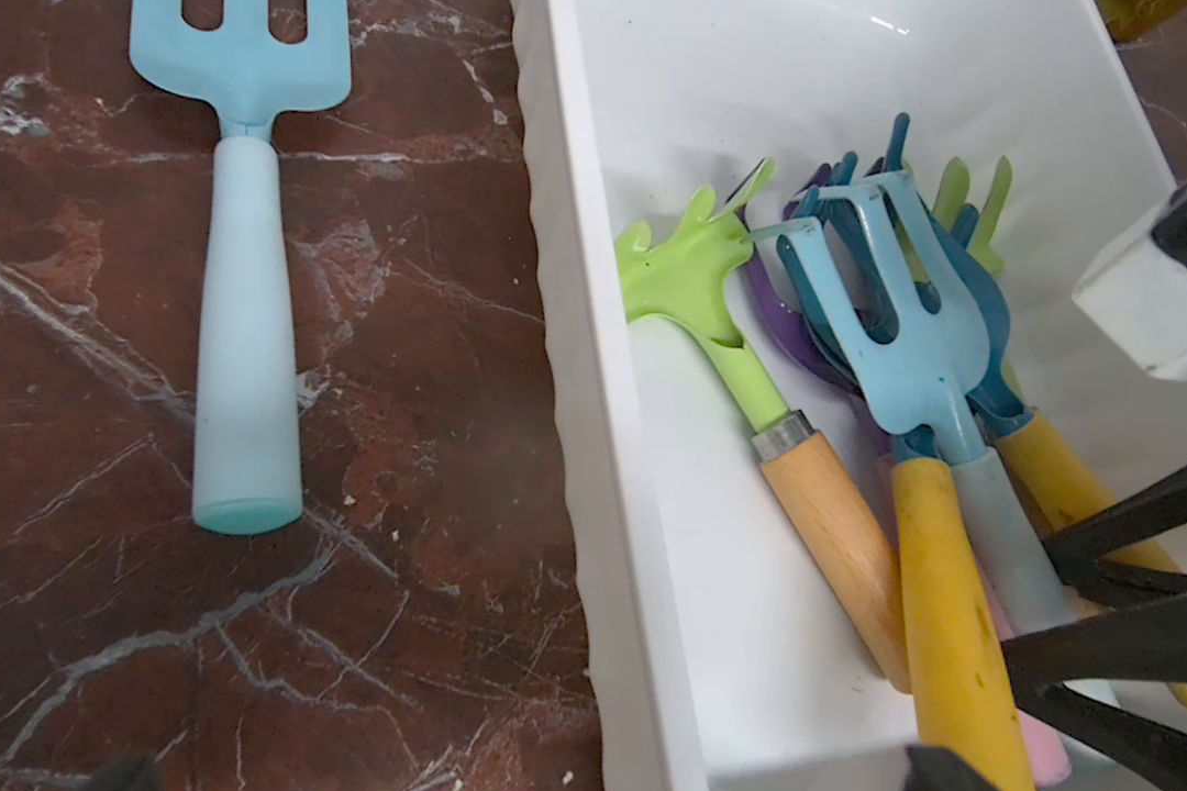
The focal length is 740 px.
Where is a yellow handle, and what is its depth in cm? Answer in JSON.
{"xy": [956, 660], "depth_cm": 20.1}
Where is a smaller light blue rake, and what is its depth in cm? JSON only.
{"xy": [253, 75], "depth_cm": 22.7}
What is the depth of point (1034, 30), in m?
0.32
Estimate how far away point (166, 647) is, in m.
0.18
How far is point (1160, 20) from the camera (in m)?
0.46
